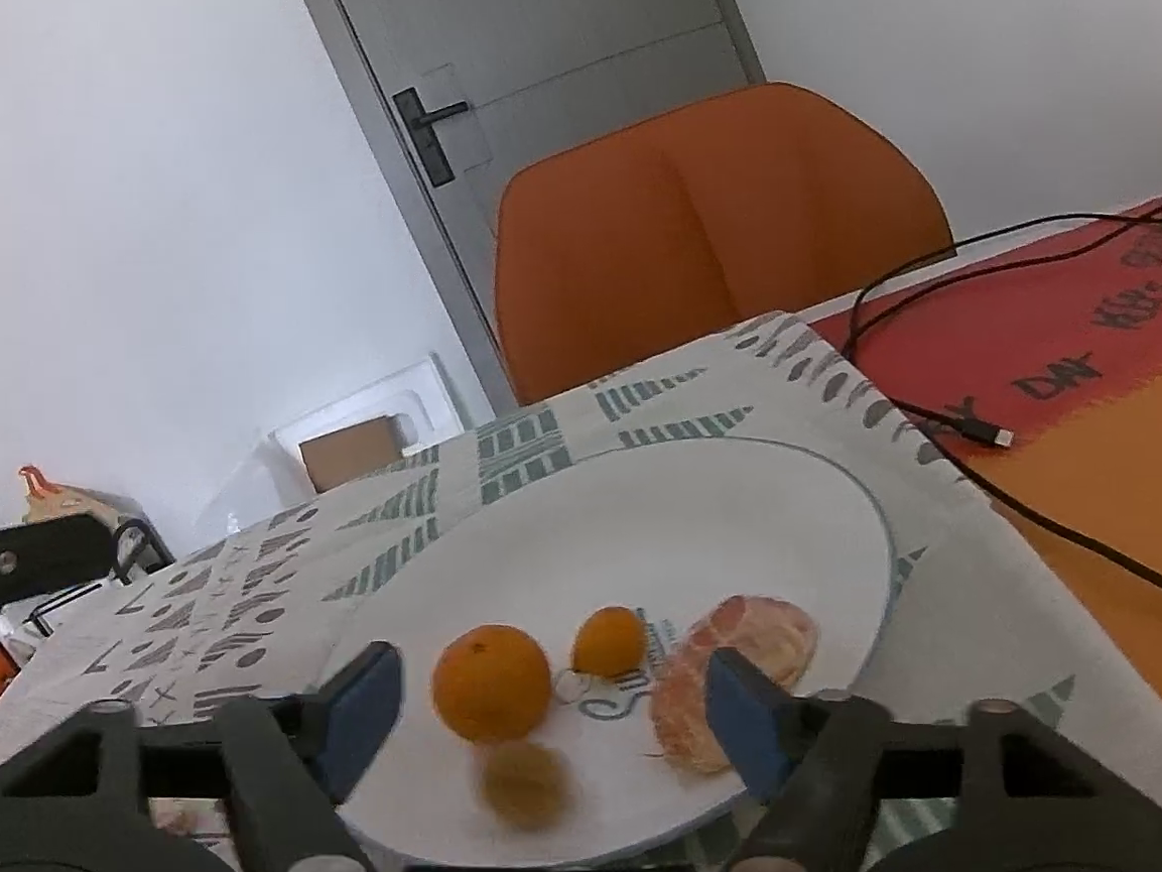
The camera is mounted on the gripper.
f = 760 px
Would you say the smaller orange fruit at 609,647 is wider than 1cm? yes
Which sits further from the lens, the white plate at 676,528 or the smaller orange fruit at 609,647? white plate
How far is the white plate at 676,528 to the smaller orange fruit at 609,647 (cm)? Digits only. 6.8
